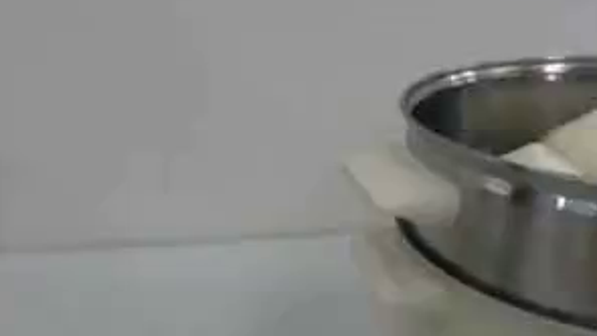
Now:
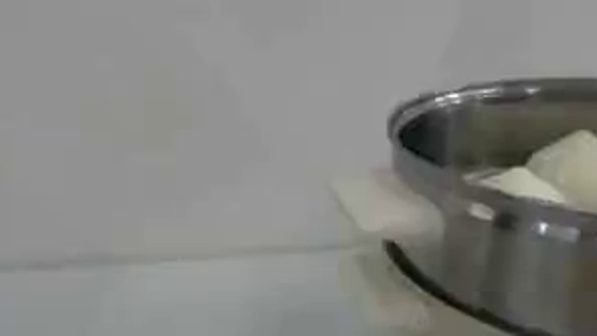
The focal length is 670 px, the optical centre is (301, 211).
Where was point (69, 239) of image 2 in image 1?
[77, 222]
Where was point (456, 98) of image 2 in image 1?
[470, 76]
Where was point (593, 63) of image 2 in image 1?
out of view
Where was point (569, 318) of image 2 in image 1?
[588, 296]
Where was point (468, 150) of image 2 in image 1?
[483, 127]
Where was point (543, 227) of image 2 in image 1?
[561, 202]
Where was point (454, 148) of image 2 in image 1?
[468, 125]
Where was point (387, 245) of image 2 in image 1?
[400, 223]
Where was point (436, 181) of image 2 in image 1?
[451, 156]
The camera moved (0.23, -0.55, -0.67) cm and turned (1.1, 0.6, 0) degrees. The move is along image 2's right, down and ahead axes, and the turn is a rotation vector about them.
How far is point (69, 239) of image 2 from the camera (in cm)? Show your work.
In image 1: (77, 222)
Lens distortion: small
Without the rotation = (77, 222) rotated by (-1.1, -0.6, 0) degrees = (69, 235)
Disparity in y = 235 - 239 = -4 px, too small to triangulate
Depth by eye ≈ 73.2 cm
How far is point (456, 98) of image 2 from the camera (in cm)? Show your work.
In image 1: (470, 76)
Lens distortion: small
Without the rotation = (470, 76) rotated by (-1.1, -0.6, 0) degrees = (462, 90)
Disparity in y = 90 - 98 = -8 px, too small to triangulate
Depth by eye ≈ 49.2 cm
